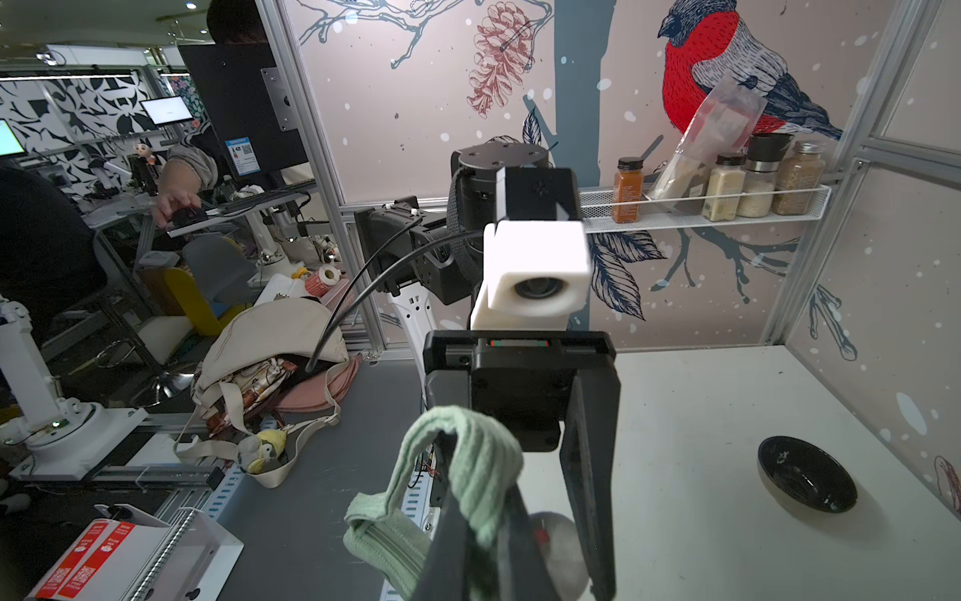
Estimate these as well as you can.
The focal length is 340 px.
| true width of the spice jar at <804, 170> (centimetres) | 6.9 |
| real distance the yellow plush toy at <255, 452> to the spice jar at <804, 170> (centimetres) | 110.0 |
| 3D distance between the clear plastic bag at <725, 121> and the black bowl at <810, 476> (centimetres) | 55.3 |
